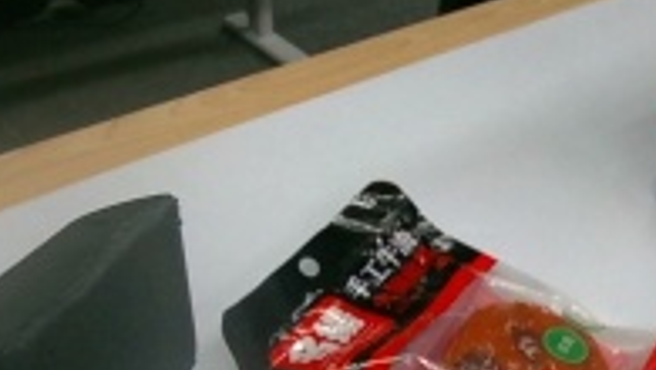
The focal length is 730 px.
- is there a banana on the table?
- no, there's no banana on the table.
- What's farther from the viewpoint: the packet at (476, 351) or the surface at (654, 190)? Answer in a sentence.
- From the camera's viewpoint, the farther of the packet at (476, 351) and the surface at (654, 190) is the surface at (654, 190).
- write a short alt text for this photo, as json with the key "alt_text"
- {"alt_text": "a black and red food packet beside a dark grey object on a white tabletop"}
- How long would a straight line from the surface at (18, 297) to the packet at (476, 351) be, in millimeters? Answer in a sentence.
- In the real scene, the surface at (18, 297) and the packet at (476, 351) are separated by 200 mm, point to point.
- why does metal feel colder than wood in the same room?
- metal conducts heat away from your hand faster than wood does.
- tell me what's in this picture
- a black and red food packet with a clear section showing something orange-brown lies on a white table with a wooden edge, next to a dark grey object.
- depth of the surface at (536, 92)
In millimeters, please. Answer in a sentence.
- The surface at (536, 92) lies at roughly 449 mm from the camera.
